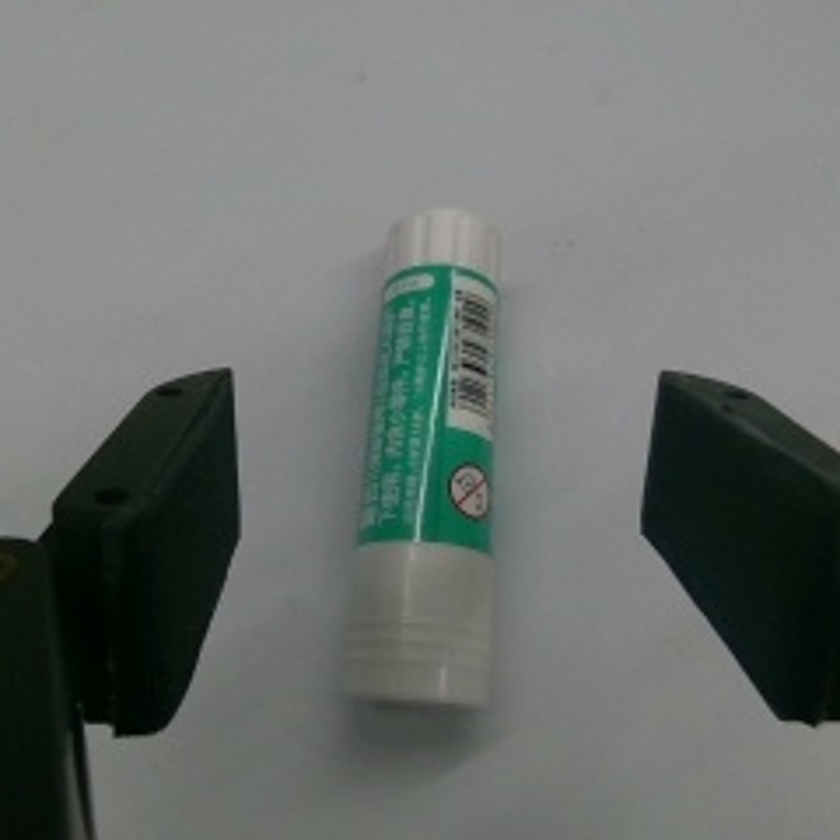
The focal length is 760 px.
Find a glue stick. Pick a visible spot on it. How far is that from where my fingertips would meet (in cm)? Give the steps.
Where the fingertips would meet: pixel (463, 434), depth ≈ 11.2 cm
Glue stick: pixel (418, 638), depth ≈ 12.4 cm
Forward = object depth − fingertip depth = 12.4 − 11.2 = 1.2 cm
Right of the fingertips ≈ -0.6 cm
Down from the fingertips ≈ 3.4 cm
Straight-line distance = √(forward² + right² + down²) = √(1.2² + (-0.6)² + 3.4²) = 3.7 cm
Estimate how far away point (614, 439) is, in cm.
16.3
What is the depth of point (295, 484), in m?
0.158
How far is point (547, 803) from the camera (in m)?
0.136
